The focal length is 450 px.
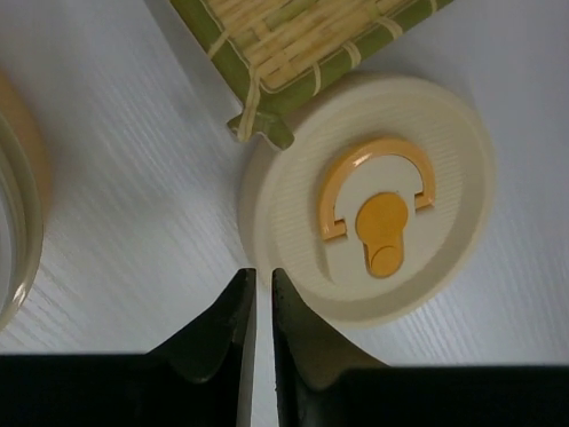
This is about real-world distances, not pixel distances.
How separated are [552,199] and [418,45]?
4.97 inches

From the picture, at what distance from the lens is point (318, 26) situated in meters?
0.158

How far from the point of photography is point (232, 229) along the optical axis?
0.631 ft

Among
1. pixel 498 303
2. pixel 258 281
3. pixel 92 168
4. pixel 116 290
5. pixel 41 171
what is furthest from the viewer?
pixel 498 303

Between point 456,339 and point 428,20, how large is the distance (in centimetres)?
18.1

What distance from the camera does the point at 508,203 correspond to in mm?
240

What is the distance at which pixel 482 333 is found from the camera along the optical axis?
0.905 feet

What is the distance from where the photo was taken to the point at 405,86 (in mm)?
174

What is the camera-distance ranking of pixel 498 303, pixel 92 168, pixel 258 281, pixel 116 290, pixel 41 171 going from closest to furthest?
pixel 41 171
pixel 92 168
pixel 116 290
pixel 258 281
pixel 498 303

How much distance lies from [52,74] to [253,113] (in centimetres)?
7.0

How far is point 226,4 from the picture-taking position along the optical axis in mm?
144

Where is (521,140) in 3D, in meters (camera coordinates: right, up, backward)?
(0.117, 0.036, -0.227)

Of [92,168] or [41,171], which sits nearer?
[41,171]

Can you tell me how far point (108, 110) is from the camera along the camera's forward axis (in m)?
0.157

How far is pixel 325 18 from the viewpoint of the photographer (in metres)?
0.159

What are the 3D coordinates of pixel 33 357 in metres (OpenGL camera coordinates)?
(-0.019, -0.011, -0.033)

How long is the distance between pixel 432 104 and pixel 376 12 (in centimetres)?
4.3

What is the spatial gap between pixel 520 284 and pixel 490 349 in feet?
0.154

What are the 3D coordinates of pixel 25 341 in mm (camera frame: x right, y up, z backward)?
(-109, -54, -179)

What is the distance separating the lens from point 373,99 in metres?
0.173

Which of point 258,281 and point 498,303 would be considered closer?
point 258,281

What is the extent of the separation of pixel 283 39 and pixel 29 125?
8.7cm

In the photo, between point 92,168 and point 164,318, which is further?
point 164,318
